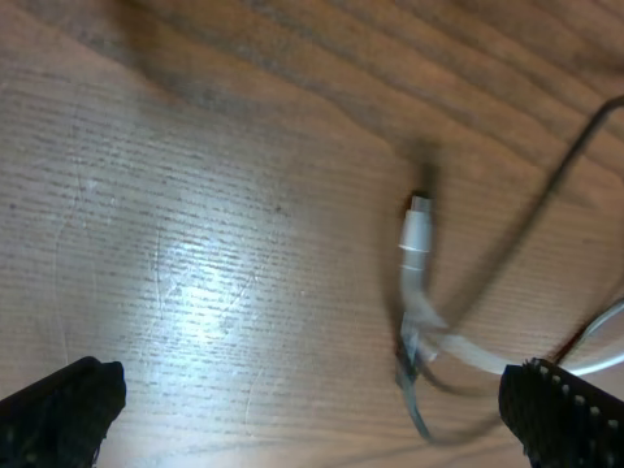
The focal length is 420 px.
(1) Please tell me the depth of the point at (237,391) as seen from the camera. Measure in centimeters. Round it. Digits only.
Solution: 22
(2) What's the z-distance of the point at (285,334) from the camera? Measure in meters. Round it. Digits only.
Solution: 0.21
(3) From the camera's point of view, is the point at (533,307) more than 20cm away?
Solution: Yes
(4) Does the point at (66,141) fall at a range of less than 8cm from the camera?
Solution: No
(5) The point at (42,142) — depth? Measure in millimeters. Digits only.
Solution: 142
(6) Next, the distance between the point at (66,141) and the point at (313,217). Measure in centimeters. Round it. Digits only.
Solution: 9
